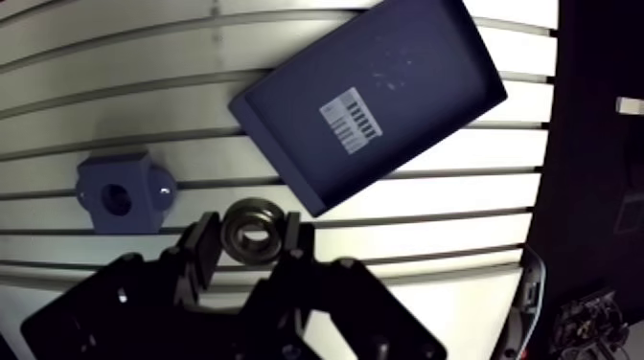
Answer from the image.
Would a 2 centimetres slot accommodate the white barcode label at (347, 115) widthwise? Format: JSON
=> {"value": false}
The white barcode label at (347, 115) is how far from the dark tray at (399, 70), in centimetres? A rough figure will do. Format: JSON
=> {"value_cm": 6}
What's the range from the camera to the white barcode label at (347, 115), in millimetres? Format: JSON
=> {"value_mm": 313}
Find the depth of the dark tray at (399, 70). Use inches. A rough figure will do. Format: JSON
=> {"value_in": 12}
